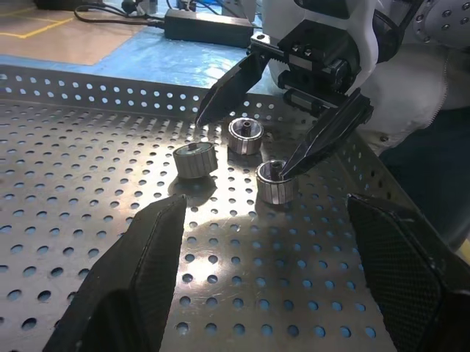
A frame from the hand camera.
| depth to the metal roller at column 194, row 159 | 0.237 m |
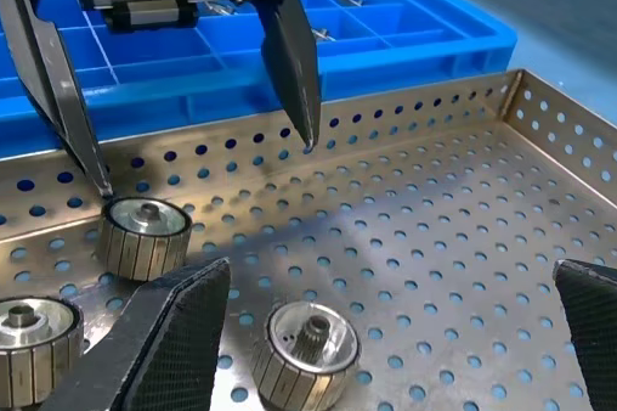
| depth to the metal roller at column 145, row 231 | 0.190 m |
